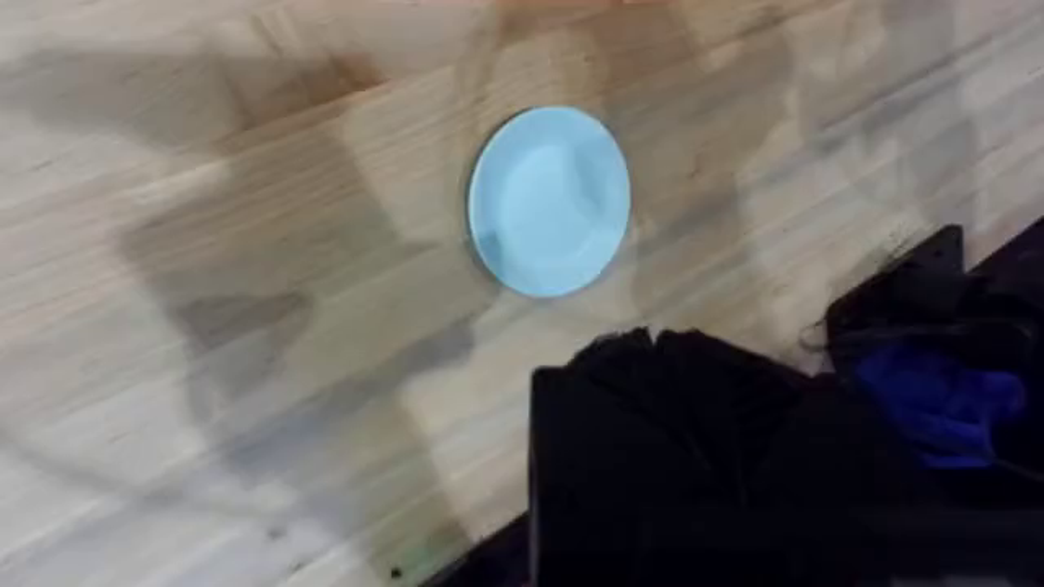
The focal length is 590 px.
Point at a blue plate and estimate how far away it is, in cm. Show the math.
Position in the image: (548, 194)
Endpoints: (548, 108), (548, 295)
Apparent size = 295 − 108 = 187 px
Real size ≈ 11.4 cm
Distance from the camera = focal length × real size / apparent size = 590 × 11.4 / 187 = 36.0 cm
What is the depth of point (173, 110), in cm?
26.9
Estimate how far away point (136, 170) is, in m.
0.267
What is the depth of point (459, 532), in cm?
38.9
